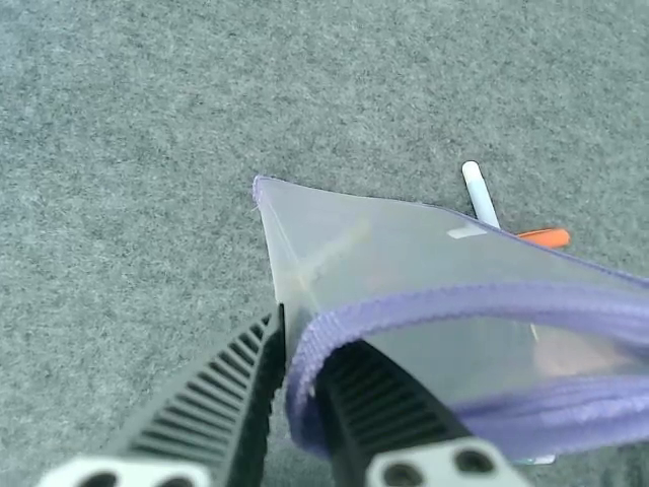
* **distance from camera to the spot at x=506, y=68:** 36 cm
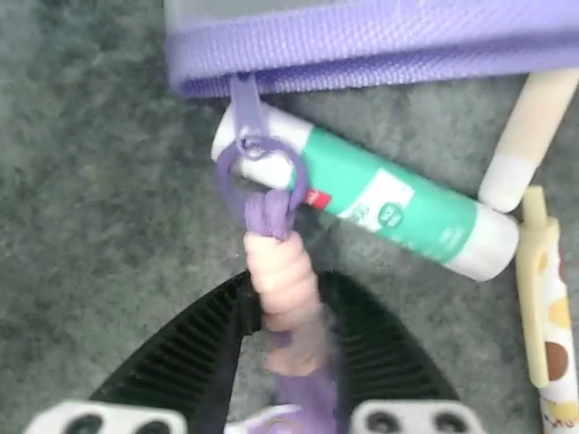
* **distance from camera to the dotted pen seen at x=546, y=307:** 12 cm
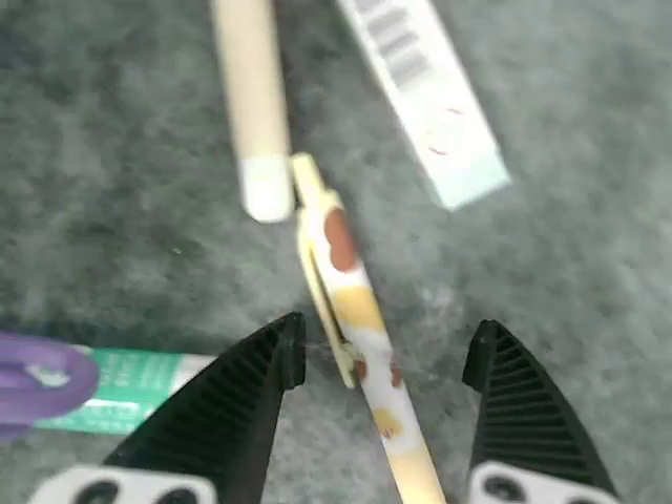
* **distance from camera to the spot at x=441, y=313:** 13 cm
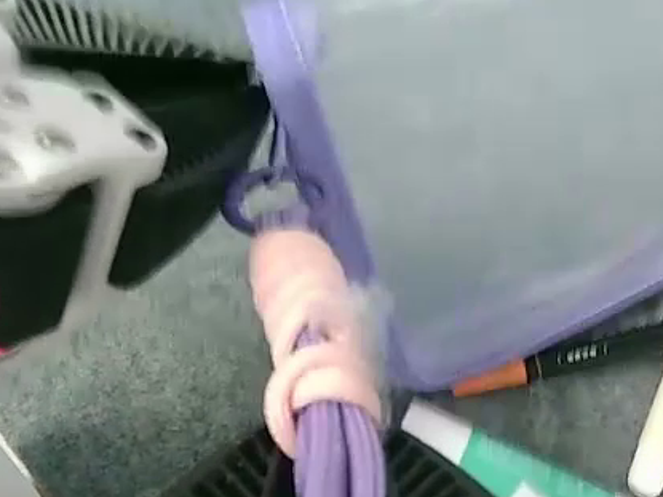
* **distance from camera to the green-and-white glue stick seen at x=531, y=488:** 21 cm
